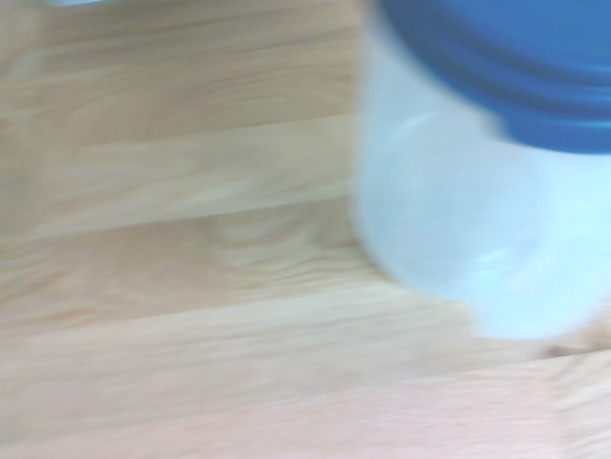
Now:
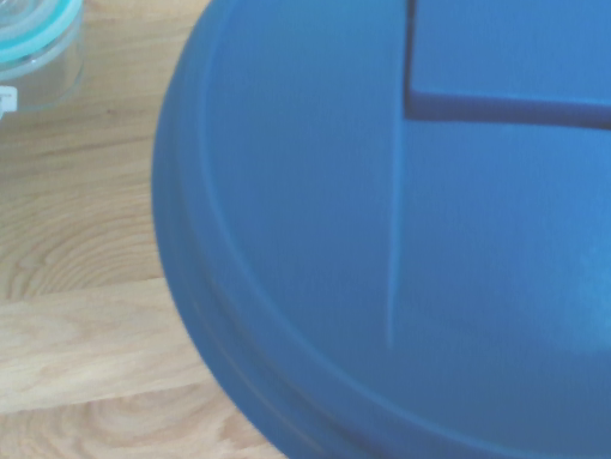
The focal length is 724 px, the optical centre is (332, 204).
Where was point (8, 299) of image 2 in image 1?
[138, 140]
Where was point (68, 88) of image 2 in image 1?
out of view
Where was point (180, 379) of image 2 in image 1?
[278, 202]
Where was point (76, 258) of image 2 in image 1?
[191, 109]
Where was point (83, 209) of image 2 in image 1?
[195, 72]
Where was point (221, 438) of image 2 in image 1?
[312, 246]
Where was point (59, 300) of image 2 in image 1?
[180, 140]
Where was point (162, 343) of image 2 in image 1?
[263, 175]
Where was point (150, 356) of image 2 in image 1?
[254, 185]
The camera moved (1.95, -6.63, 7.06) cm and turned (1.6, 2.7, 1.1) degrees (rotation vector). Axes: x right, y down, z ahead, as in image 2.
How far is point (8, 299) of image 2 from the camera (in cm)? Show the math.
Same point in image 1: (138, 140)
Lens distortion: small
Corrected for the turn = (138, 140) rotated by (-1.6, -2.7, -1.1) degrees = (100, 164)
Disparity in y = 164 - 299 = -135 px
Pixels from centre = 164 - 204 = -40 px
Depth = (focal length * move down - pixels from centre * move ahead) / disparity = (724 * (-6.63) - (-40) * 7.06) / (-135) = (-4800.12 - (-282.4)) / (-135) = -4517.72 / (-135) = 33.5 cm
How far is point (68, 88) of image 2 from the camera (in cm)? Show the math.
Same point in image 1: out of view, so can't triangulate
Depth ~ 38.2 cm
